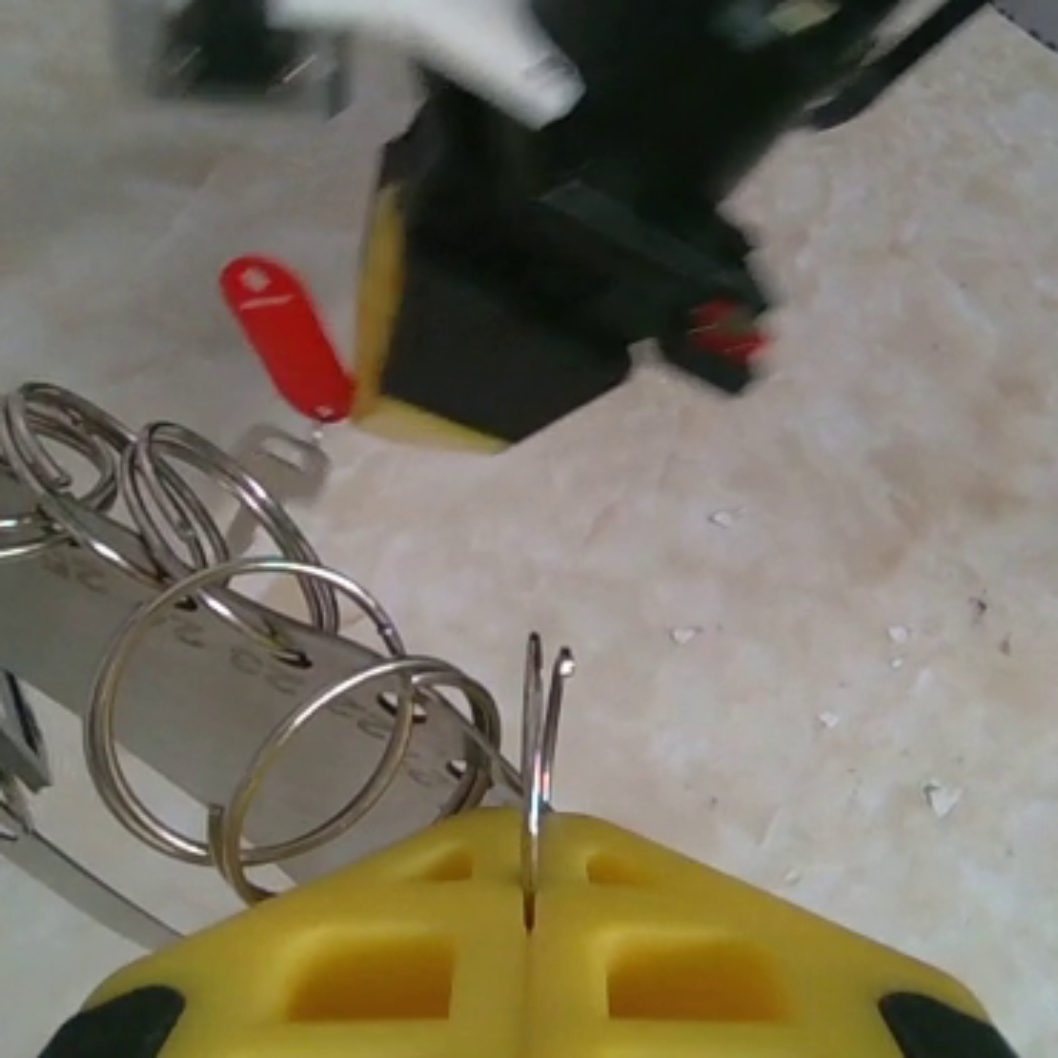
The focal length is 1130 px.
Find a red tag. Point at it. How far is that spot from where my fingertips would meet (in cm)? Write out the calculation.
Where the fingertips would meet: at (531, 871), depth ≈ 9.4 cm
Red tag: at (284, 324), depth ≈ 25.9 cm
Ahead = object depth - fingertip depth = 25.9 - 9.4 = 16.5 cm
Right of the fingertips ≈ -5.5 cm
Down from the fingertips ≈ -6.6 cm
Total distance = √(ahead² + right² + down²) = √(16.5² + (-5.5)² + (-6.6)²) = 18.6 cm
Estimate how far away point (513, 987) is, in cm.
6.5
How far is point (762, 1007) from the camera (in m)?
0.07
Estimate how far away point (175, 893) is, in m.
0.29
